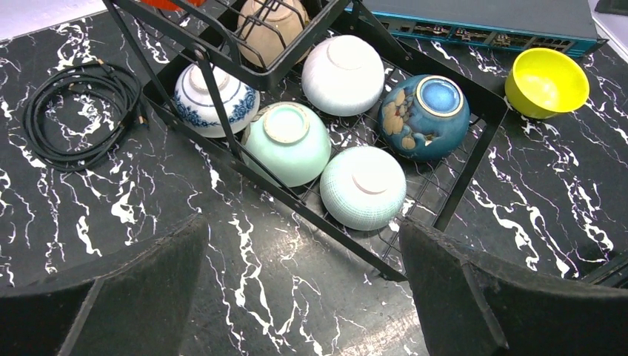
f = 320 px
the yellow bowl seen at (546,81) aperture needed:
11.6 cm
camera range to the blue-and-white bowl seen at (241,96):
41.4 cm
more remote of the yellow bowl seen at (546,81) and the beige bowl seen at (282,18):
The yellow bowl
